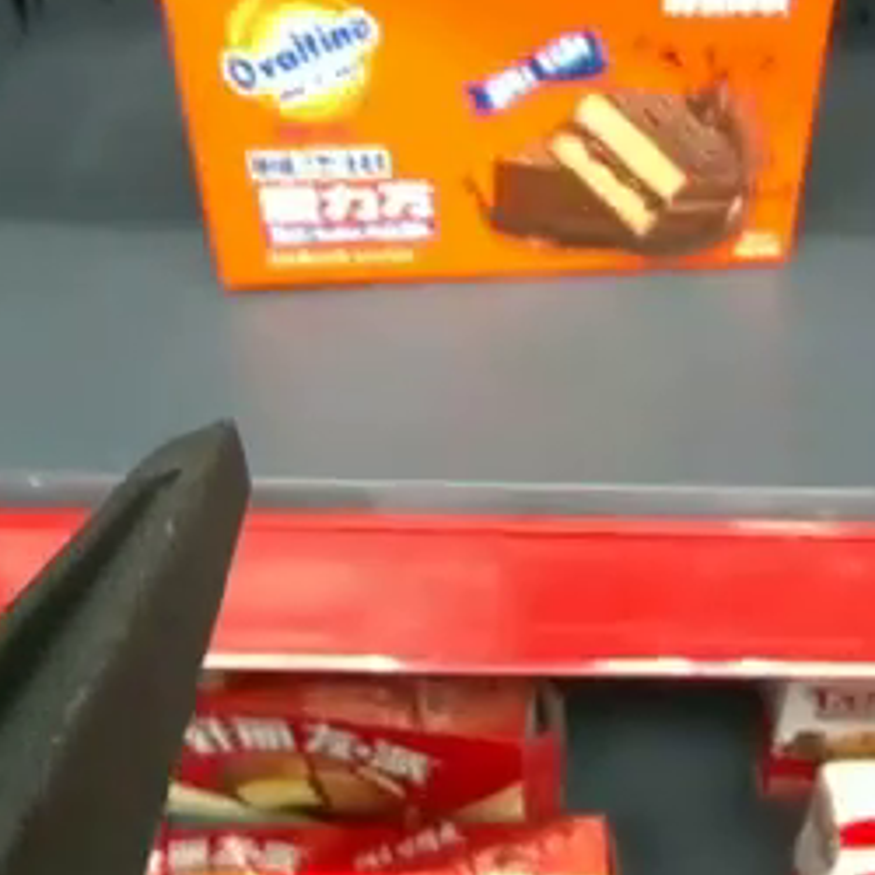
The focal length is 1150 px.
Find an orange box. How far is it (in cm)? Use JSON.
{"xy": [495, 82], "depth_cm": 32.3}
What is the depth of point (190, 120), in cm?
31.1
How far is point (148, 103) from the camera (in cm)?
44.2
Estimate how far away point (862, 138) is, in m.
0.45
